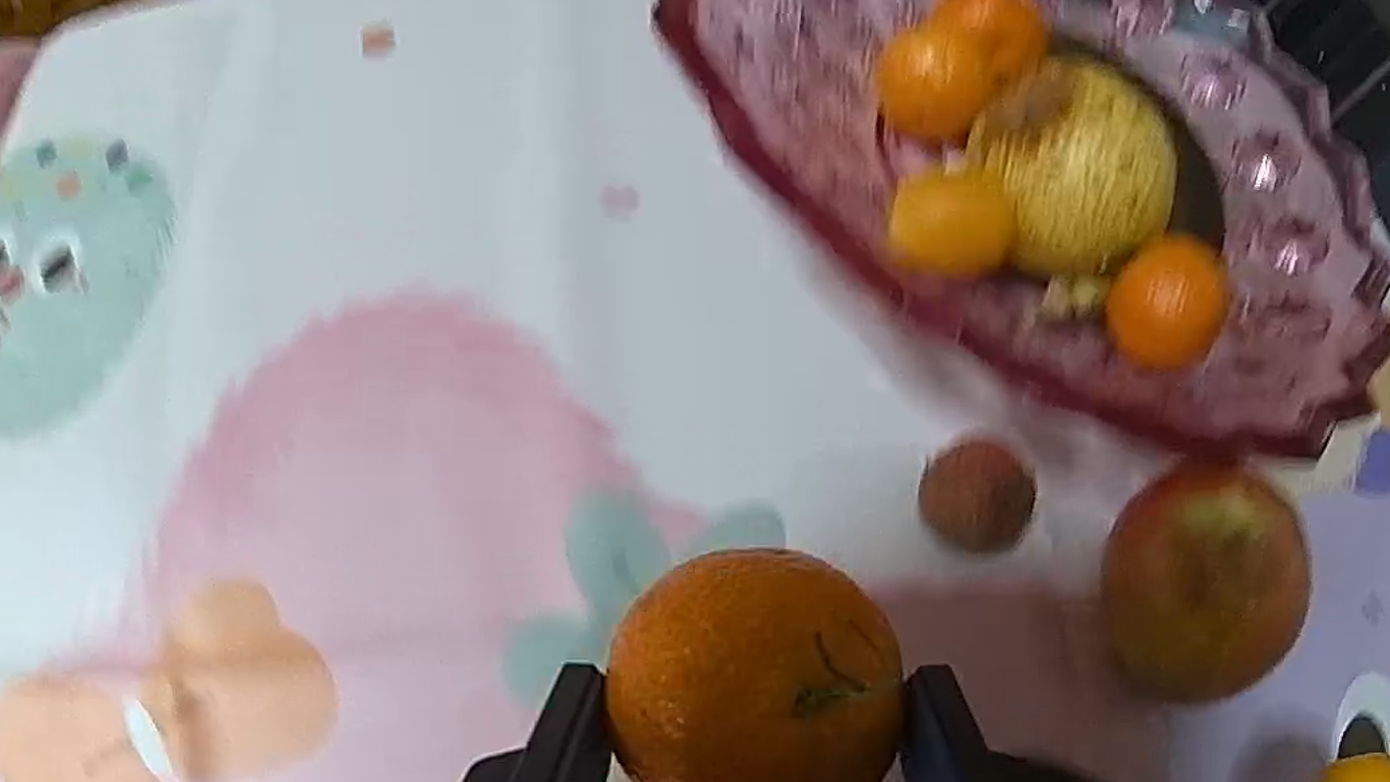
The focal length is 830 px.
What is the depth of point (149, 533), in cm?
17.4
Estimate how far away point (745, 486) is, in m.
0.216
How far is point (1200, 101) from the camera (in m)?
0.277
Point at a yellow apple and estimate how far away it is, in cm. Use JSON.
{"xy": [1085, 172], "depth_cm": 20.5}
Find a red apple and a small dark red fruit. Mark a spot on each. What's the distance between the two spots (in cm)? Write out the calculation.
Red apple: pixel (1205, 580), depth ≈ 18.3 cm
Small dark red fruit: pixel (978, 496), depth ≈ 20.2 cm
Difference across the image ≈ 6.0 cm
Depth difference = 20.2 - 18.3 = 1.9 cm
Distance = √(difference across the image² + depth difference²) = √(6.0² + 1.9²) = 6.3 cm
